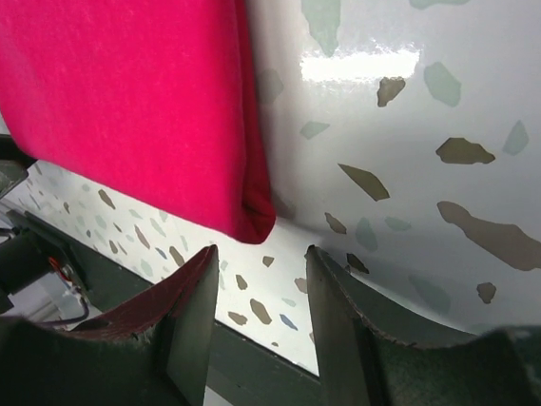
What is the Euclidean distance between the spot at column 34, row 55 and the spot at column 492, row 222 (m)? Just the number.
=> 0.21
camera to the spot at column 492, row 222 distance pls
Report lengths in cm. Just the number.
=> 10
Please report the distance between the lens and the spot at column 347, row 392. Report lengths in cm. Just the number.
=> 8
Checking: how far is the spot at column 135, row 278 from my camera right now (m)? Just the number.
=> 0.33
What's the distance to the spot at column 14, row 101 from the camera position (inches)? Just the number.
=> 9
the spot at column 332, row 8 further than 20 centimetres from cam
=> No
